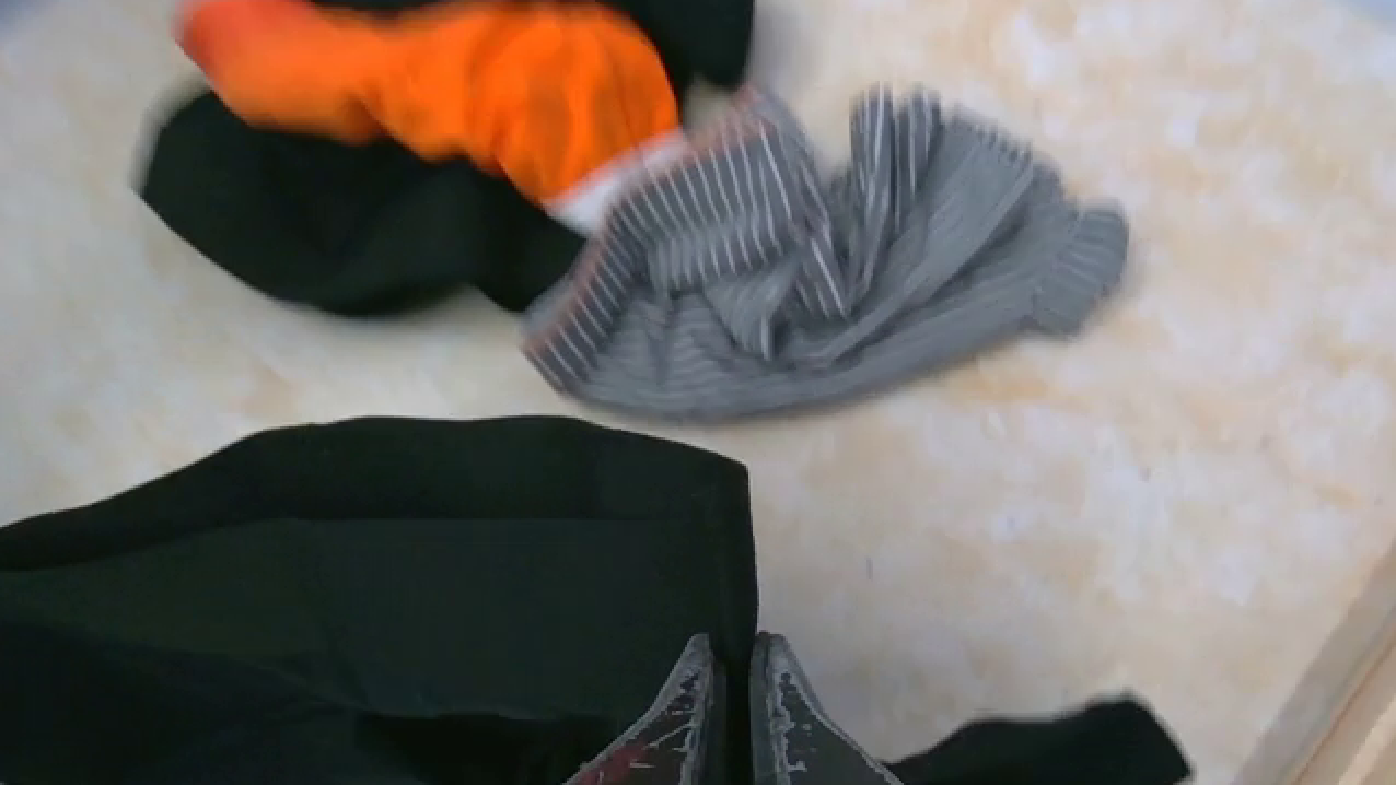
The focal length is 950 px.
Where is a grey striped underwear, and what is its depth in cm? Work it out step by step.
Location: (773, 289)
Opposite edges: (564, 279), (1111, 205)
Size in the image = sqrt((1111 - 564)^2 + (279 - 205)^2) = 552 px
True size ≈ 22.1 cm
Distance = focal length * true size / size in the image = 950 * 22.1 / 552 = 38.0 cm
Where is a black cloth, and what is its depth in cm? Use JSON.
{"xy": [355, 228], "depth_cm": 41.7}
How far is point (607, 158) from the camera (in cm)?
39.9
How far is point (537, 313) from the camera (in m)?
0.376
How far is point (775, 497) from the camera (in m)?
0.376
